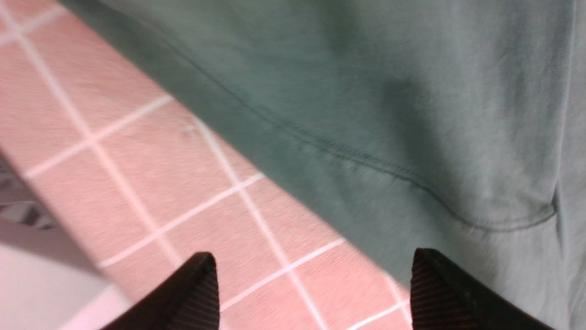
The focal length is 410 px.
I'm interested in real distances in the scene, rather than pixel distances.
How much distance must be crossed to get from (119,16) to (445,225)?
17.8 cm

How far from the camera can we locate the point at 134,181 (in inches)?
7.84

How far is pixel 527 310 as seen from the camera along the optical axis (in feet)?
0.78

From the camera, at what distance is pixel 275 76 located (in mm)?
179

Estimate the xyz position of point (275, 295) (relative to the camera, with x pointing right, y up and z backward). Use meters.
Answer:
(-0.015, -0.068, -0.229)

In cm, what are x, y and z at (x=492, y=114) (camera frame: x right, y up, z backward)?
(8.6, 2.6, -18.7)

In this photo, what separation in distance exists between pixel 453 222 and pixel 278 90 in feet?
0.37

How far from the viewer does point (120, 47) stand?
17.3 cm

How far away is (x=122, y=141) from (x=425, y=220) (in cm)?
15.2

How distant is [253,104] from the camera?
183 millimetres

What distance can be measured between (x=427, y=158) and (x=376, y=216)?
0.04 metres

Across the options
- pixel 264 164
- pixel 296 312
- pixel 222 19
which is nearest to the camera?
pixel 222 19

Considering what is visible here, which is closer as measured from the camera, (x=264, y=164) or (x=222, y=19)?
(x=222, y=19)

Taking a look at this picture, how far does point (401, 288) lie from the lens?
235mm

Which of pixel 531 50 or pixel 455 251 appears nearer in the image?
pixel 531 50

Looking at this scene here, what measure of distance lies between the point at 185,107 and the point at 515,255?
184 millimetres

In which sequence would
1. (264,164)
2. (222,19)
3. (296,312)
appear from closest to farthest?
(222,19), (264,164), (296,312)

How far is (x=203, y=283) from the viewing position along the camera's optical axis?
101 mm

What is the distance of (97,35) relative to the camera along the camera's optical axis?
0.577 feet

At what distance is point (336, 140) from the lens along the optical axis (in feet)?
0.63

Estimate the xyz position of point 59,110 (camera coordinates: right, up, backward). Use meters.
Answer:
(-0.107, 0.028, -0.185)

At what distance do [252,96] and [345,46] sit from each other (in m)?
0.04
